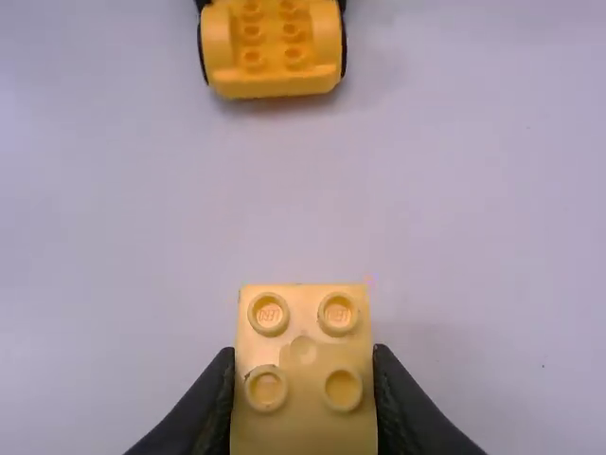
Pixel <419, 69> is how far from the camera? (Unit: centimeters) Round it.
Close to 17 cm.

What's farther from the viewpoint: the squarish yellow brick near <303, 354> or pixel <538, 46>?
That's pixel <538, 46>.

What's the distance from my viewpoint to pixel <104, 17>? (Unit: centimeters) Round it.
It's roughly 20 cm from the lens.

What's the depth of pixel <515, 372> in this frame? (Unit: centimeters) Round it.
Somewhere near 11 cm.

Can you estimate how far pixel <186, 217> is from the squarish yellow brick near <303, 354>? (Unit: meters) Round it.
It comes to 0.08 m.

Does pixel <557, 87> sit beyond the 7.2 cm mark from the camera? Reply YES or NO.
YES

